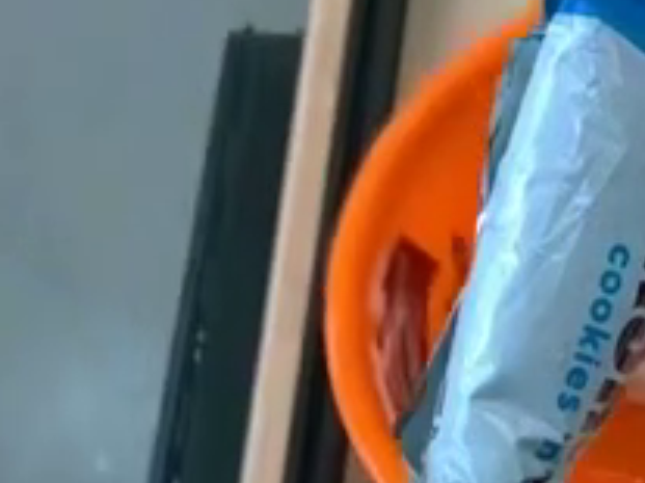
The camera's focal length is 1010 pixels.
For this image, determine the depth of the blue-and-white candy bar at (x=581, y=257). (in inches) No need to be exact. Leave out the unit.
4
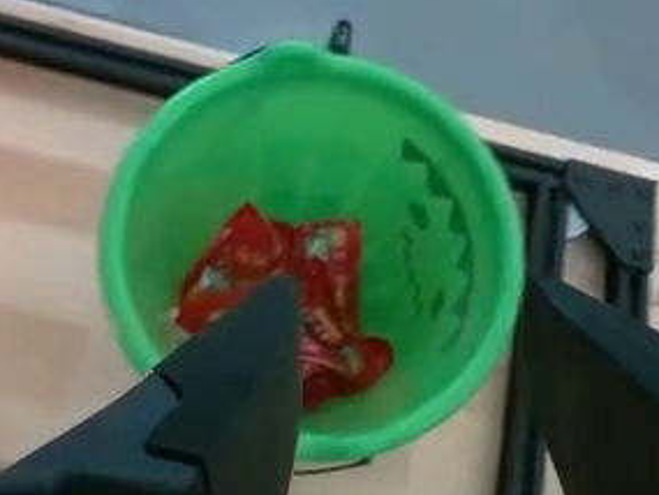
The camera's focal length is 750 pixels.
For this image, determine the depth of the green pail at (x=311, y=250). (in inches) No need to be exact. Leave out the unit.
16
